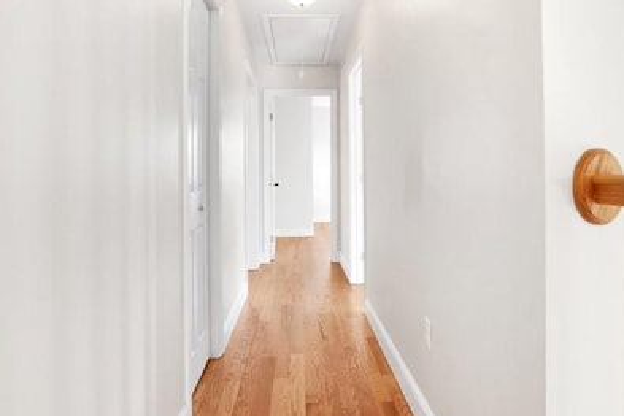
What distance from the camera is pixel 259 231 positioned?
212 inches

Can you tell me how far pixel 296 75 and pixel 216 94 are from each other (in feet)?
10.3

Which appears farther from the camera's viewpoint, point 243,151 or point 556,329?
point 243,151

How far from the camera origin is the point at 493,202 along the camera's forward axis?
1.28 metres

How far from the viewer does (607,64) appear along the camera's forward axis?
1.04m

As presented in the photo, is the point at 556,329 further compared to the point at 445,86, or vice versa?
the point at 445,86

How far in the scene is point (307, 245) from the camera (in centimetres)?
688

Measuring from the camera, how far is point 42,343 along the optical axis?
884mm

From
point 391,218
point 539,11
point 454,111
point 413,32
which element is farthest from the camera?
point 391,218

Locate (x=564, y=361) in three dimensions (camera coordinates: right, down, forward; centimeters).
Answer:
(54, 32, 105)

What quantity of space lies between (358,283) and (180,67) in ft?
10.5

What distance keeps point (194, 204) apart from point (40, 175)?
5.25 feet

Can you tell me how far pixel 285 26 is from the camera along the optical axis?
4245 mm

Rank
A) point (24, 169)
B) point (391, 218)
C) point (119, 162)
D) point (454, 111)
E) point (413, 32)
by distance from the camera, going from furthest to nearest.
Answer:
point (391, 218) > point (413, 32) > point (454, 111) > point (119, 162) > point (24, 169)

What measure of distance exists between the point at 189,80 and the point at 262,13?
1.98 metres

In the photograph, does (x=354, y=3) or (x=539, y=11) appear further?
(x=354, y=3)

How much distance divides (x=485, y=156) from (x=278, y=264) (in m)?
4.40

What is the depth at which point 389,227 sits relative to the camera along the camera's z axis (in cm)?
274

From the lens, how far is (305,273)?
5.06 meters

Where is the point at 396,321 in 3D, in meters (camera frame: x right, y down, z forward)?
(0.45, 0.59, 2.59)

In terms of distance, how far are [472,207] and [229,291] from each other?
2.18m

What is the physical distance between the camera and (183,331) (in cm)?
198

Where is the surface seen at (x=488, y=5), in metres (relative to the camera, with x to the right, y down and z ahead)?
(0.48, -0.55, 1.24)
